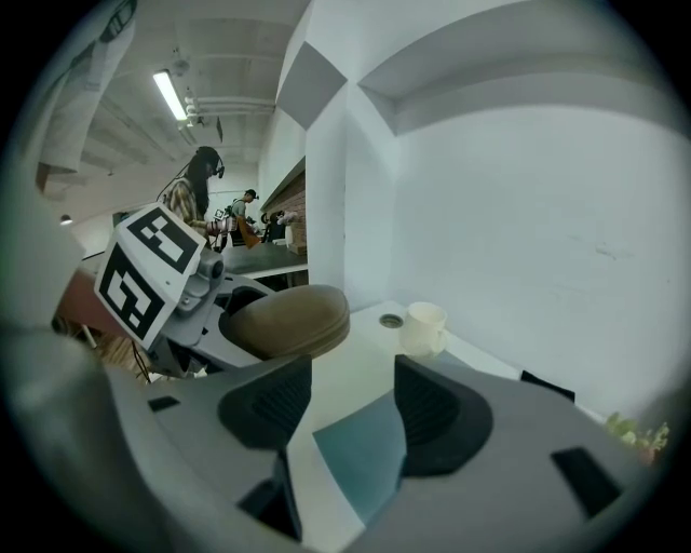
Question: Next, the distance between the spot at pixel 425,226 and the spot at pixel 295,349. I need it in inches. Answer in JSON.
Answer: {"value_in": 18.6}

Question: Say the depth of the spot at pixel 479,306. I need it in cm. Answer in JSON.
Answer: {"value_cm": 35.3}

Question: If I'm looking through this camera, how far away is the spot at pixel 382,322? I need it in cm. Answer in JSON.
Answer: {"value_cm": 45.6}

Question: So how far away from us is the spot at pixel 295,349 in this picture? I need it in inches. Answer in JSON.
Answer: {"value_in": 5.0}

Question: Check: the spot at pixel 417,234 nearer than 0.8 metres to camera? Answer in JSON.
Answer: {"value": true}

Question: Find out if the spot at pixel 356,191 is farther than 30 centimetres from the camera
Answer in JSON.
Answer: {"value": true}

